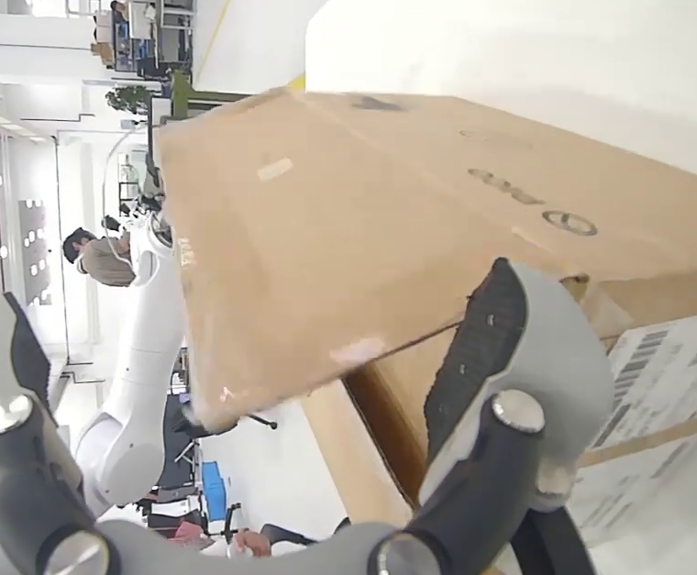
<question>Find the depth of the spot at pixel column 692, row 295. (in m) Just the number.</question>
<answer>0.157</answer>
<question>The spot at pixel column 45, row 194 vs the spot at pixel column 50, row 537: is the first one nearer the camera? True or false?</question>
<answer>False.</answer>
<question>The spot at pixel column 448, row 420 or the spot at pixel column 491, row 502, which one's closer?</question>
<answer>spot at pixel column 491, row 502</answer>
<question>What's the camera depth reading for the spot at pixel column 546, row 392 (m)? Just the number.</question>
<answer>0.082</answer>
